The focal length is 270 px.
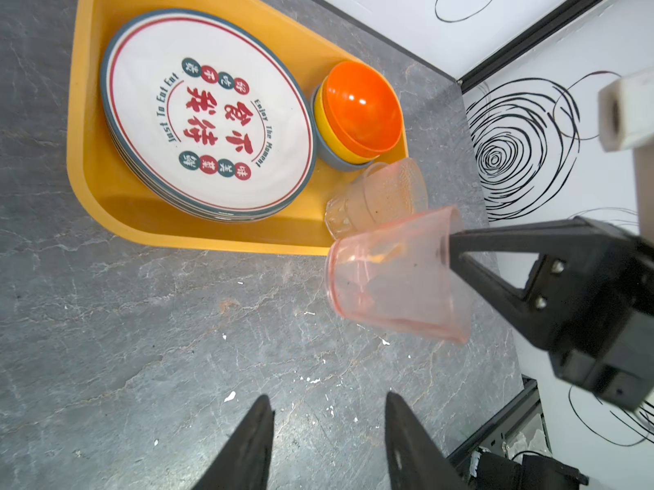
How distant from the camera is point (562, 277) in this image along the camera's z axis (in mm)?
142

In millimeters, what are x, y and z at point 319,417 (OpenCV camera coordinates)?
(-8, 189, 317)

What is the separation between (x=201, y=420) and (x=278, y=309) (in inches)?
4.70

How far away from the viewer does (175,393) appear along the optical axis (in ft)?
0.804

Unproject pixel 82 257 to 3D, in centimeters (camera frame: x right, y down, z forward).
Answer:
(-20.0, 1.0, 22.8)

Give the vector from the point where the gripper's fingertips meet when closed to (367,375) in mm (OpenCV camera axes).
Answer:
(55, 113, 275)

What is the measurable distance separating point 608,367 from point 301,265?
27.4cm

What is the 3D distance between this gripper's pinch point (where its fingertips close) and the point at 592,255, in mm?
145

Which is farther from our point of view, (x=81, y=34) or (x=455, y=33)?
(x=455, y=33)

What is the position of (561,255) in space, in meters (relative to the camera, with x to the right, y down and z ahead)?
(0.122, 0.005, 0.141)

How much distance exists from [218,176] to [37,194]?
5.32 inches

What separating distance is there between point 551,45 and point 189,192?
81.1 cm

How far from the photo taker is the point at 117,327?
9.11 inches

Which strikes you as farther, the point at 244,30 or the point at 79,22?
the point at 244,30

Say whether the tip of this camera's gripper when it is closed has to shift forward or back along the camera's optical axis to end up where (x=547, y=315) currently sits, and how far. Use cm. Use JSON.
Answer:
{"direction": "forward", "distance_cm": 5.5}

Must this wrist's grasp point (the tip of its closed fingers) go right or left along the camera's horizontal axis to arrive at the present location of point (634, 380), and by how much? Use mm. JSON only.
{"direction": "right", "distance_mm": 134}

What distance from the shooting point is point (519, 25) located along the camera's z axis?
0.613m

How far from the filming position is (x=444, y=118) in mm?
631

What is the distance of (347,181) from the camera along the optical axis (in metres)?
0.407

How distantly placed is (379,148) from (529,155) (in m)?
0.514

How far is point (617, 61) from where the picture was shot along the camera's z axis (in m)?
0.527

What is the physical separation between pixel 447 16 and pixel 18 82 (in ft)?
2.225

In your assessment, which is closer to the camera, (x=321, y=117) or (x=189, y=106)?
(x=189, y=106)

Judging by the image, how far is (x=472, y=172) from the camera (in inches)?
26.00

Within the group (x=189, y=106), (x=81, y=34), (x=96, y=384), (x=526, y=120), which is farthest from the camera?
(x=526, y=120)

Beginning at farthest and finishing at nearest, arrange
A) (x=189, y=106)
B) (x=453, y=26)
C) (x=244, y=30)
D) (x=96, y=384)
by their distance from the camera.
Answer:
(x=453, y=26)
(x=244, y=30)
(x=189, y=106)
(x=96, y=384)

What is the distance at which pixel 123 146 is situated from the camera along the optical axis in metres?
0.219
